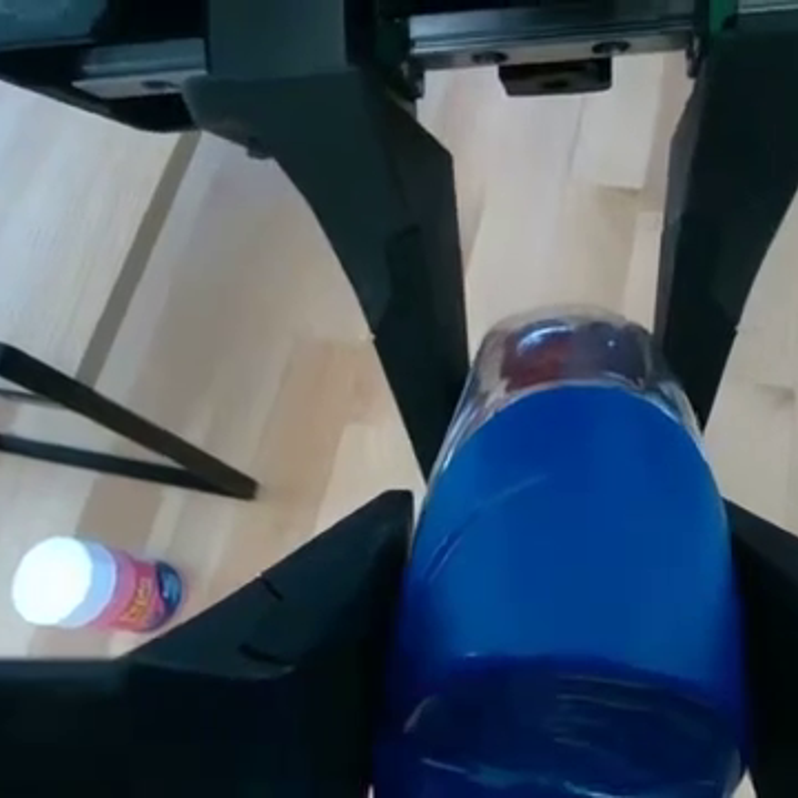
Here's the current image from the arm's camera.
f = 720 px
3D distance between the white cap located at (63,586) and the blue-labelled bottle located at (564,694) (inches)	12.3
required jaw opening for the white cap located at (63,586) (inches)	1.6
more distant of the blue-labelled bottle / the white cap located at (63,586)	white cap
